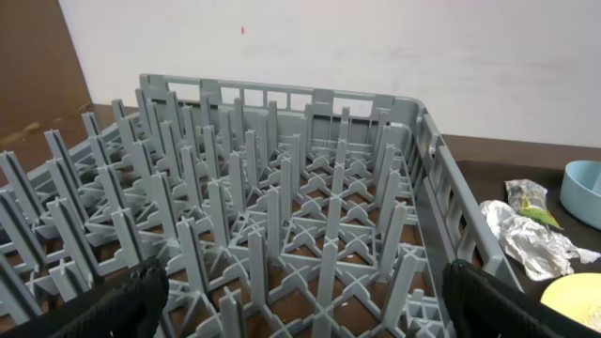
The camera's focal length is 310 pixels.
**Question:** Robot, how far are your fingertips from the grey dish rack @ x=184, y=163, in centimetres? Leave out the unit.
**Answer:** 26.5

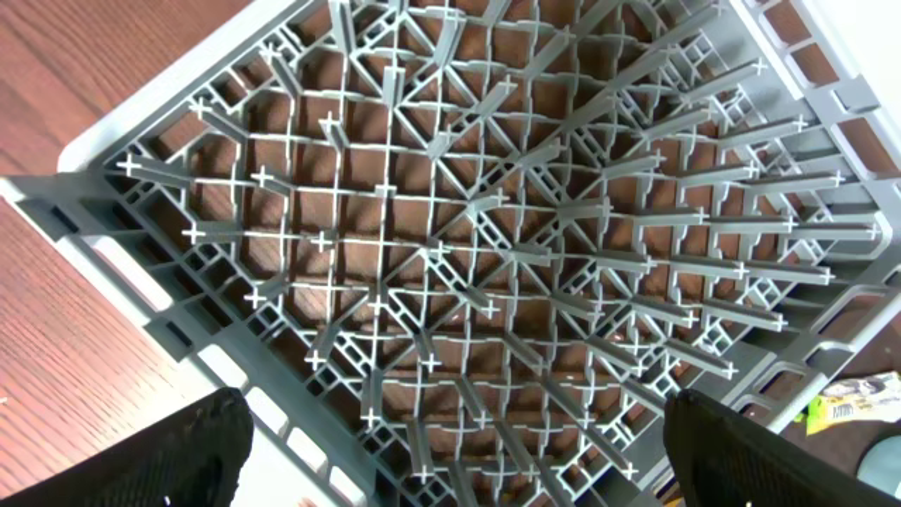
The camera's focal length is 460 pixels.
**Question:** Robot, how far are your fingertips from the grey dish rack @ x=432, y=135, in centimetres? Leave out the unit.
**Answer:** 31.6

